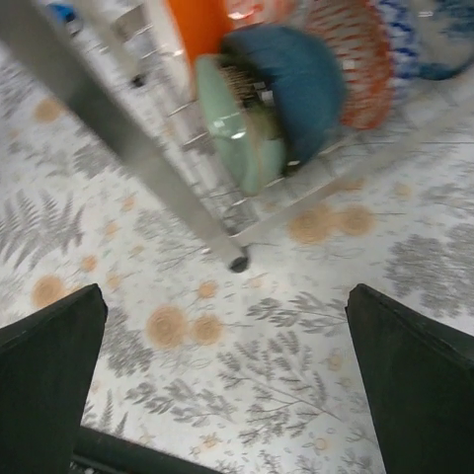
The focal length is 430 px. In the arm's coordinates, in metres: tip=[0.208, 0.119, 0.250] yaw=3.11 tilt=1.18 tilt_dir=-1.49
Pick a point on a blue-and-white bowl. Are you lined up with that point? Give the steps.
Blue-and-white bowl: at (405, 63)
Spot straight below the gripper: (305, 340)
Offset right in the image ≈ 0.093 m
Offset up in the image ≈ 0.181 m
Image right, in the arm's axes = (cos(yaw), sin(yaw)) = (cos(3.11), sin(3.11)) = (-1.000, 0.032)
Image up, in the arm's axes = (-sin(yaw), cos(yaw)) = (-0.032, -1.000)
Move = offset right · image right + offset up · image up = 0.093 · (-1.000, 0.032) + 0.181 · (-0.032, -1.000) = (-0.099, -0.178) m
Goal = tip + move = (0.208, 0.119) + (-0.099, -0.178) = (0.109, -0.059) m
Distance to move = √((-0.099)² + (-0.178)²) = 0.204 m
Lined up (within 0.02 m)? 0.204 ≥ 0.02, so no
